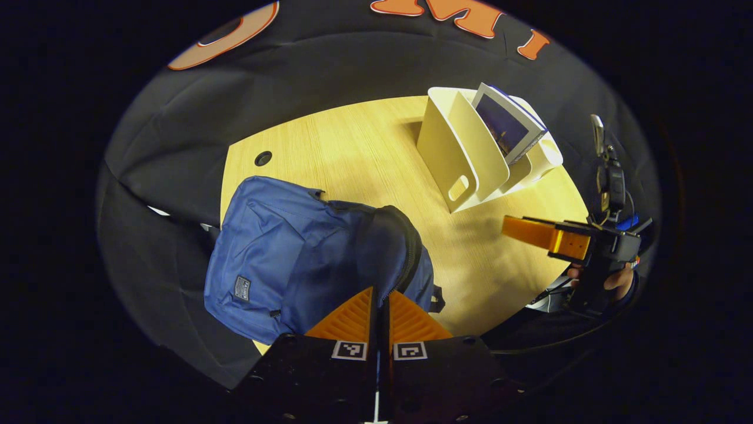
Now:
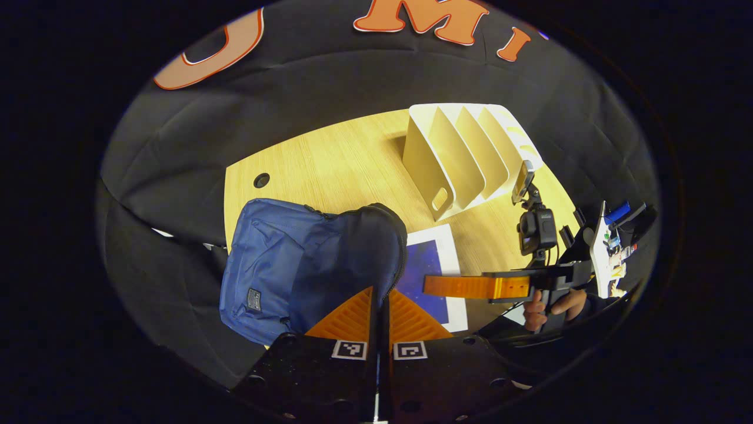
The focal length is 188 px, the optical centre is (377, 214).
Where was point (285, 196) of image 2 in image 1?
[285, 175]
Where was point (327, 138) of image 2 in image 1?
[337, 119]
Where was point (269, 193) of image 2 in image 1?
[269, 171]
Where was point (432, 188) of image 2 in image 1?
[450, 175]
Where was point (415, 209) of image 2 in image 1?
[427, 198]
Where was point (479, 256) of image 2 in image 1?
[494, 254]
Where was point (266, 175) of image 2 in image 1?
[268, 154]
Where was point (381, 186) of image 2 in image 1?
[391, 171]
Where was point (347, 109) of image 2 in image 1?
[360, 91]
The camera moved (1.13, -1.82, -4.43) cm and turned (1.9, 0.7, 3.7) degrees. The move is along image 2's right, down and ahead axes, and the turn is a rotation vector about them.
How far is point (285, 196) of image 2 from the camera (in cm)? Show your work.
Same point in image 1: (285, 175)
Lens distortion: too large to triangulate
Depth by eye ≈ 39.5 cm
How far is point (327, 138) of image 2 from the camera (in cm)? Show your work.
Same point in image 1: (337, 119)
Lens distortion: too large to triangulate
Depth by eye ≈ 47.7 cm
